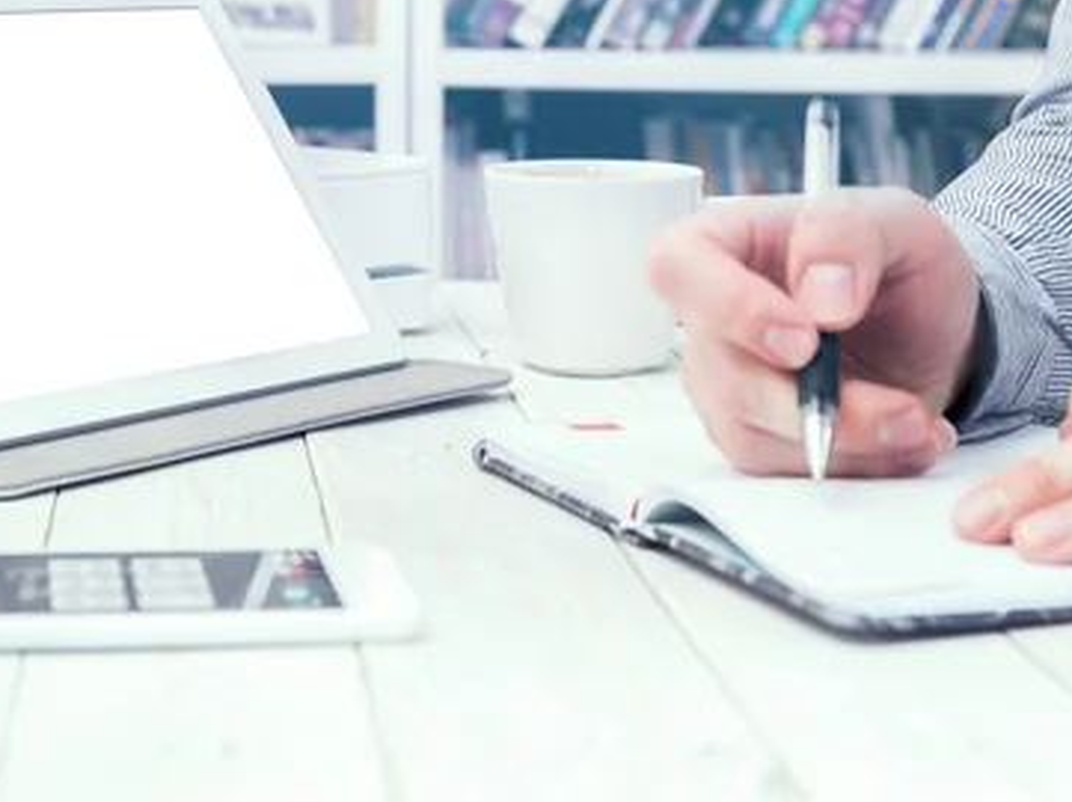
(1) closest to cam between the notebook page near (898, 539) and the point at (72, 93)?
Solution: notebook page near (898, 539)
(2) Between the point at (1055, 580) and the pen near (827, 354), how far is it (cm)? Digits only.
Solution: 10.8
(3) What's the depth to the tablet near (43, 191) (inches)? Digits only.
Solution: 41.6
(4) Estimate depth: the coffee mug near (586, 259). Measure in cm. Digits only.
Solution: 116.5
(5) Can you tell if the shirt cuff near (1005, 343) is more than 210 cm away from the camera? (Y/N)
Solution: N
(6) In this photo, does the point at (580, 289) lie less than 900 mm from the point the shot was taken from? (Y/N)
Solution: N
